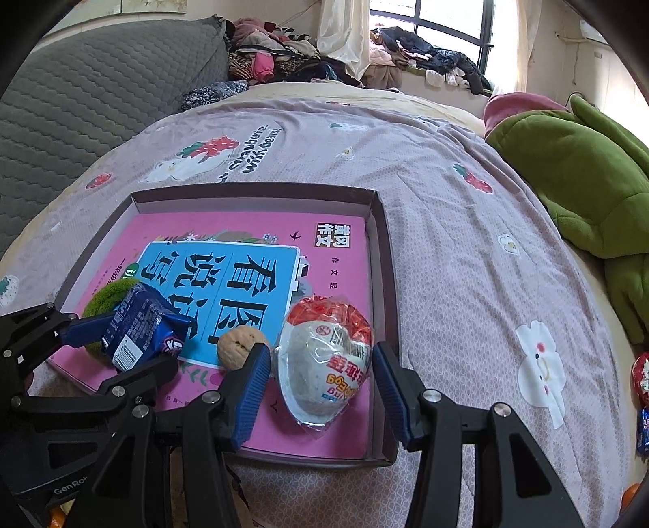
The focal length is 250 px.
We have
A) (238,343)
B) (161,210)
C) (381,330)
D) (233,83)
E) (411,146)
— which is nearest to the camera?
(238,343)

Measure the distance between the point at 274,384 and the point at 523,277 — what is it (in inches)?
10.35

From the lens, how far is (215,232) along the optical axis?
0.228m

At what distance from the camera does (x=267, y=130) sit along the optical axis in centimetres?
41.0

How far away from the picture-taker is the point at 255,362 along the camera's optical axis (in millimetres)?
101

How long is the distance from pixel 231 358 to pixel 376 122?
540 mm

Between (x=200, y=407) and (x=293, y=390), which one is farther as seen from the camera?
(x=293, y=390)

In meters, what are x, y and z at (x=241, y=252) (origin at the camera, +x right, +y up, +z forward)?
(-0.072, 0.028, 0.212)

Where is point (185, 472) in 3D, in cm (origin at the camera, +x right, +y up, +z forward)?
(-3.6, -5.0, 4.4)

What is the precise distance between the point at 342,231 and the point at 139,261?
8.19 inches

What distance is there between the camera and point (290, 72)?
1178 millimetres

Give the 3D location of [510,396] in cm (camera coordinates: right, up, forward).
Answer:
(14.0, -8.3, 13.1)

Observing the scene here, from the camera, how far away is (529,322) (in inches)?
6.68

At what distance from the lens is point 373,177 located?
11.84 inches

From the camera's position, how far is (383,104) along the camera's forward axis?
73.1cm

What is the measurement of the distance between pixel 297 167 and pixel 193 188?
145 millimetres

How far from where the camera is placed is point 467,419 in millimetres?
69

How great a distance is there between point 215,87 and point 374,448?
1.354 m

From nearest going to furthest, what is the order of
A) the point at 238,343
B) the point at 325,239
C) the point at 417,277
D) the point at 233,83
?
the point at 238,343 → the point at 417,277 → the point at 325,239 → the point at 233,83

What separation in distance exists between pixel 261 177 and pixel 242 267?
16.3 cm

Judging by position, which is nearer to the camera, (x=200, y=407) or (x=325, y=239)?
(x=200, y=407)

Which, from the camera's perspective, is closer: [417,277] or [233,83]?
[417,277]

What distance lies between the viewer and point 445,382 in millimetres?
145
